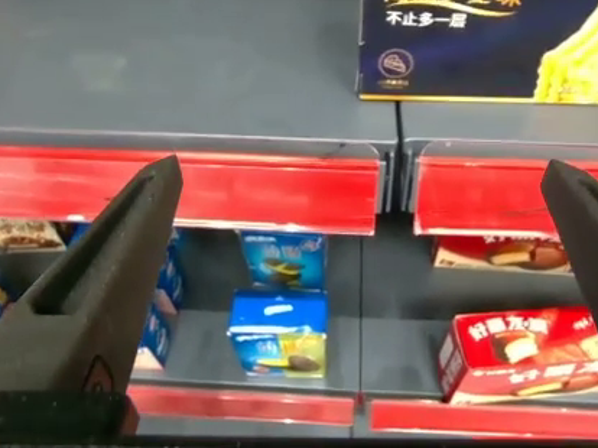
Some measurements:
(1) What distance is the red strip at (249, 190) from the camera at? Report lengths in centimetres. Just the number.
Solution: 23.7
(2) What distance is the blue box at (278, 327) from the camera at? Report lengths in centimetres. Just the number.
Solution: 46.1
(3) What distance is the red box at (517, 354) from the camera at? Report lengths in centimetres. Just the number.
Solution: 46.0
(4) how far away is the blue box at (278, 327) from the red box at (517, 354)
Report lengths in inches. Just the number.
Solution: 9.3
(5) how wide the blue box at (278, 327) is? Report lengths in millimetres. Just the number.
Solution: 95
